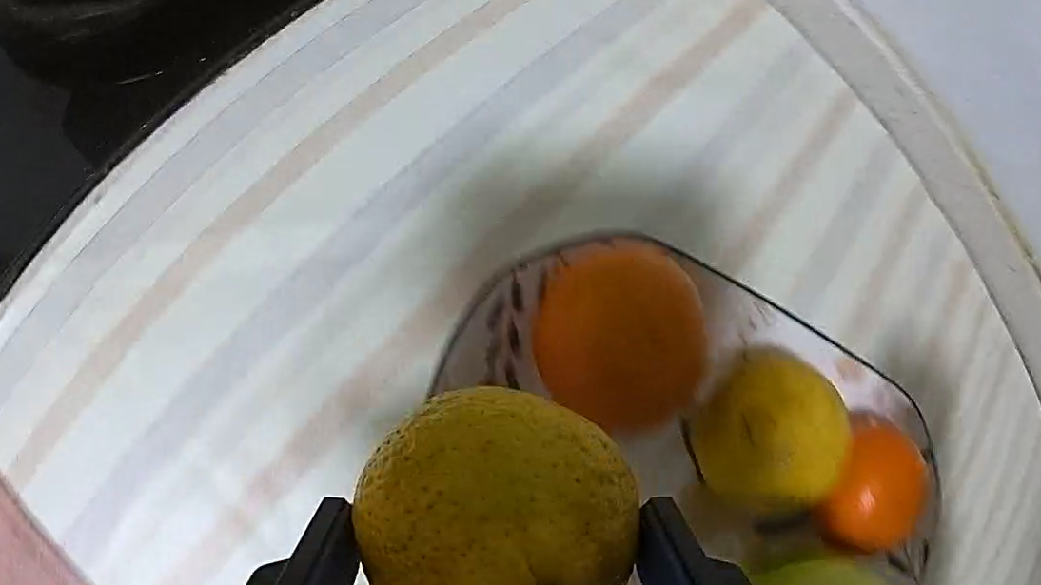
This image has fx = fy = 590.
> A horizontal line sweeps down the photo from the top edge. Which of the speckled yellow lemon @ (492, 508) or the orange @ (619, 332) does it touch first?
The orange.
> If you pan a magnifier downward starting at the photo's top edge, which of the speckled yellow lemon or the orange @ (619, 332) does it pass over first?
The orange.
